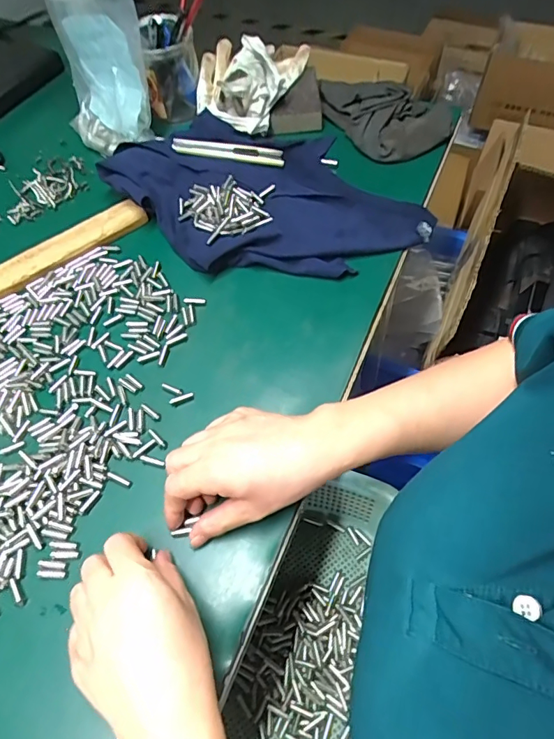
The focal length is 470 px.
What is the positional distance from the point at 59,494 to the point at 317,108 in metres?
0.523

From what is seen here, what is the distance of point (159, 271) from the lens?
0.491m

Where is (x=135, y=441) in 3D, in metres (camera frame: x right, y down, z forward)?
(-0.120, 0.061, 0.400)

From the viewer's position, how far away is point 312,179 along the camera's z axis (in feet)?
1.760

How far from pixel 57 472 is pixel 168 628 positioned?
0.178 metres

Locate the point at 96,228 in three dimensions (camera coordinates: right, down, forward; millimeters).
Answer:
(-195, -152, 512)

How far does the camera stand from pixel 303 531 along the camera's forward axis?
0.493 m

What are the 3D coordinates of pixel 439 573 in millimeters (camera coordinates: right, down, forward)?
(78, 97, 226)

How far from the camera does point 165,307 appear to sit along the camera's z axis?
46.9cm

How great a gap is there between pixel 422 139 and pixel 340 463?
421 millimetres

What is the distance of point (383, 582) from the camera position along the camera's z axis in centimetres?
25.0

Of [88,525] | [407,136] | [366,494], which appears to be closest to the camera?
[88,525]

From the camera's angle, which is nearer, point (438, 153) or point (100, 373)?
point (100, 373)

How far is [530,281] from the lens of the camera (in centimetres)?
74.9

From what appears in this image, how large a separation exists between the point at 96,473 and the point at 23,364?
13.5 cm

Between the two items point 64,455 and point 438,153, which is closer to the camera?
point 64,455

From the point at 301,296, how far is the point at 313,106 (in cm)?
28.0

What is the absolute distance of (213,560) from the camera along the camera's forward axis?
1.161 feet

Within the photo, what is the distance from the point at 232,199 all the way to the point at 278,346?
7.15 inches

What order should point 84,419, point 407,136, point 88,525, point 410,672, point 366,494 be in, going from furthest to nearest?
1. point 407,136
2. point 366,494
3. point 84,419
4. point 88,525
5. point 410,672

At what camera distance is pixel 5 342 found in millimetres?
457

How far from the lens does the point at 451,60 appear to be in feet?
6.467

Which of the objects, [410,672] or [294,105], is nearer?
[410,672]
